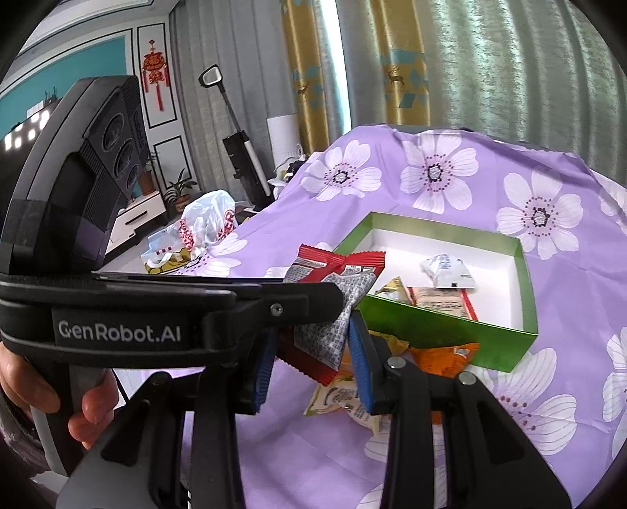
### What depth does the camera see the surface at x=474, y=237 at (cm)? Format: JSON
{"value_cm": 32.4}

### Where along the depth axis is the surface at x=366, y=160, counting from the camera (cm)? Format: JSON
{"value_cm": 66.2}

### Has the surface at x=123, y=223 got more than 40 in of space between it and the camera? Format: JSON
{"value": true}

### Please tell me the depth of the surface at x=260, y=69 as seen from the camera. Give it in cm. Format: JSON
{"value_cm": 114.3}

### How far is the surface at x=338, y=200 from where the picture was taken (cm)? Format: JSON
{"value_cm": 62.6}

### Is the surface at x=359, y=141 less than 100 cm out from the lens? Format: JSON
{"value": true}

